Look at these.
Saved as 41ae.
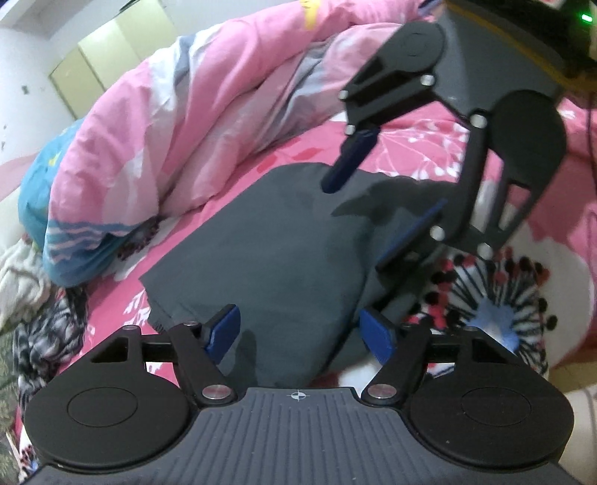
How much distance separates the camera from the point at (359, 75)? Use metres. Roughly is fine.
0.16
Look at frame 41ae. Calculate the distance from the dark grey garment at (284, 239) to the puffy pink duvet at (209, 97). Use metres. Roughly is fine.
0.33
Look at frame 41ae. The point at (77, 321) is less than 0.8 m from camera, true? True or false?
true
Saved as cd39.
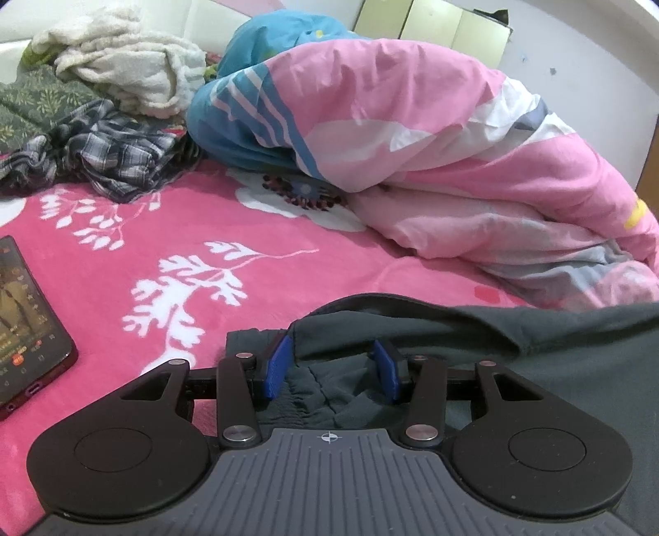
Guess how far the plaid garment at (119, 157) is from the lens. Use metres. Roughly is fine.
0.27
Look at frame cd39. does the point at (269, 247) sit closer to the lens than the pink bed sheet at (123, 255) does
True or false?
false
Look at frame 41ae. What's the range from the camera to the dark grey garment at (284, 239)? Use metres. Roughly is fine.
0.22
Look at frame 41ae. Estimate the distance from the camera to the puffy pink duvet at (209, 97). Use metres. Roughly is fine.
0.40
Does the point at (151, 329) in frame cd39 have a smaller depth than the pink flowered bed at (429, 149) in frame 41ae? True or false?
true
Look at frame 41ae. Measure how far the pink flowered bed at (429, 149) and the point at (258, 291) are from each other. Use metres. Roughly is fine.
0.25
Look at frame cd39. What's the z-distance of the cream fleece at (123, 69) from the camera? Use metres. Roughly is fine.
0.37
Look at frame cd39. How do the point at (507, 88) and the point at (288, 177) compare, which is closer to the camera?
point at (507, 88)
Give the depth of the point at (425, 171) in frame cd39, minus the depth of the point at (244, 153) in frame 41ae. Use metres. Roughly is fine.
-0.15
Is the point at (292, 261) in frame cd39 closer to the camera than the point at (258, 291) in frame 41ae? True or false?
false
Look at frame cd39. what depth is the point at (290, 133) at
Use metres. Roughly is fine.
0.33
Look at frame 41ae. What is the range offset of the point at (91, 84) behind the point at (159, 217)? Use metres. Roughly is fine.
0.90
